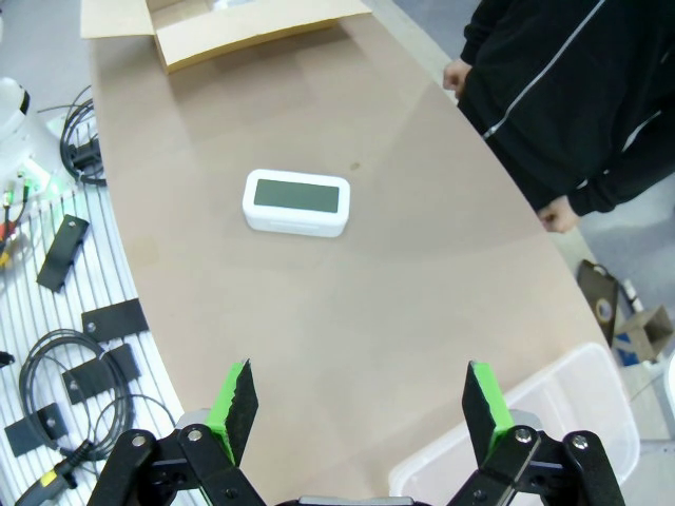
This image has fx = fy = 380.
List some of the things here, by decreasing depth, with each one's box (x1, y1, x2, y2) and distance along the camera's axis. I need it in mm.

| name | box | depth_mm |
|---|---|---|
| small brown cardboard box | [613, 307, 674, 366] | 1311 |
| black rectangular plate | [37, 215, 89, 292] | 587 |
| black rectangular plate | [81, 298, 149, 342] | 572 |
| black rectangular plate | [62, 344, 140, 405] | 530 |
| open cardboard box | [81, 0, 370, 73] | 492 |
| white digital clock | [243, 169, 350, 237] | 480 |
| clear plastic container | [389, 344, 640, 506] | 447 |

